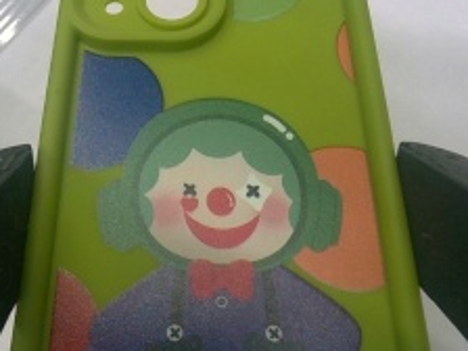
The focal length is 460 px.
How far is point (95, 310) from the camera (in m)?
0.076
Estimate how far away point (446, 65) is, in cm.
17.7
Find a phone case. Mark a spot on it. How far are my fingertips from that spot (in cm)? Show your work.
Where the fingertips would meet: at (216, 206), depth ≈ 11.2 cm
Phone case: at (220, 312), depth ≈ 7.5 cm
Forward = object depth - fingertip depth = 7.5 - 11.2 = -3.7 cm
Right of the fingertips ≈ -0.2 cm
Down from the fingertips ≈ 1.6 cm
Total distance = sqrt(forward^2 + right^2 + down^2) = sqrt((-3.7)^2 + (-0.2)^2 + 1.6^2) = 4.0 cm
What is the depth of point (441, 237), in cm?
7.5
